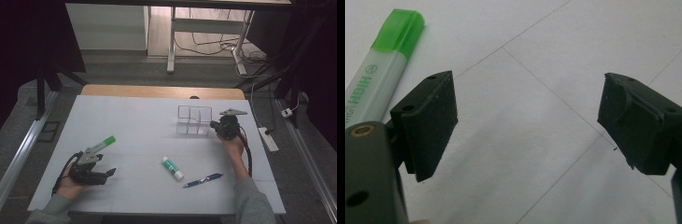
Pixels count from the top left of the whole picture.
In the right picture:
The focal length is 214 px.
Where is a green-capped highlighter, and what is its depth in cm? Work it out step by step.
Pixel: (379, 80)
Endpoints: (351, 81), (388, 103)
Size in the image = √((388 − 351)² + (103 − 81)²) = 43 px
True size ≈ 2.5 cm
Distance from the camera = focal length × true size ÷ size in the image = 214 × 2.5 ÷ 43 = 12.4 cm
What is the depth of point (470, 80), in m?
0.15
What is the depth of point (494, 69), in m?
0.15
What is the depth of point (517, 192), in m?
0.12
